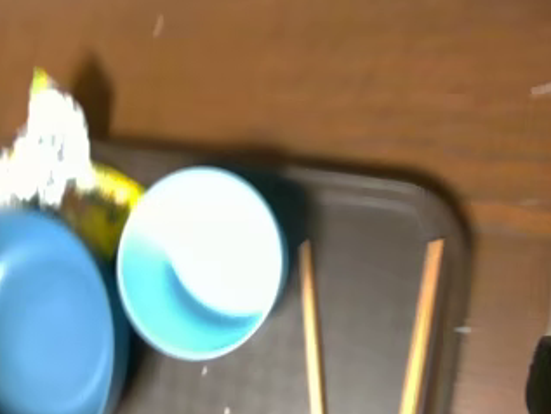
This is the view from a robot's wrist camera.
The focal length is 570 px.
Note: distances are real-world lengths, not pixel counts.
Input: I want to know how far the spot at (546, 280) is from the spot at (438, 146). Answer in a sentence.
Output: The vector from the spot at (546, 280) to the spot at (438, 146) has a length of 0.101 meters.
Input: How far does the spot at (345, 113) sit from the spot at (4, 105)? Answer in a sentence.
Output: Taking depth into account, the spot at (4, 105) and the spot at (345, 113) are 0.327 meters apart.
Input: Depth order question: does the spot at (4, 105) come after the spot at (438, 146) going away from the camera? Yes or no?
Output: yes
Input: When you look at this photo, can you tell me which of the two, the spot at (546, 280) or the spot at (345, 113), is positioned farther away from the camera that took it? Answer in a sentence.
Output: Of the spot at (546, 280) and the spot at (345, 113), the camera is farther from the spot at (345, 113).
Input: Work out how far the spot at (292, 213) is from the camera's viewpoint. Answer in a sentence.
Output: In this image, the depth of the spot at (292, 213) is roughly 0.397 meters.
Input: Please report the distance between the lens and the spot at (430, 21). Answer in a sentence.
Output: The spot at (430, 21) lies at roughly 0.377 meters from the camera.
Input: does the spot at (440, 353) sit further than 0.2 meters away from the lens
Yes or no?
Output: yes
